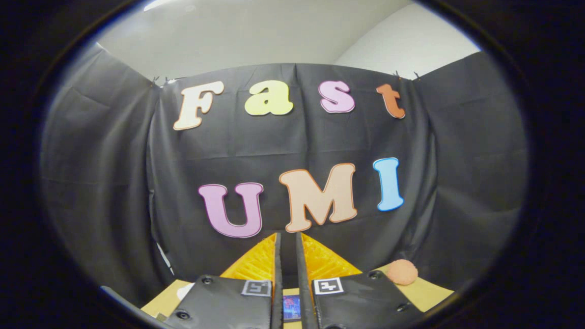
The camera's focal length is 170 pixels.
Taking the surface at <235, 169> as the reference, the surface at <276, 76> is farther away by 113 millimeters.
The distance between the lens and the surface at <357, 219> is 737 millimeters.
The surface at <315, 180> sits 756 millimeters from the camera.
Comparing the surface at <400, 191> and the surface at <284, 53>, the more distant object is the surface at <284, 53>.
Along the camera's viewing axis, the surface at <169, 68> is 1335 millimeters out.
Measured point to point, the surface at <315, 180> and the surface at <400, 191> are 508 millimeters apart.
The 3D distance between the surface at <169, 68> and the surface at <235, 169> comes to 2054 millimeters.
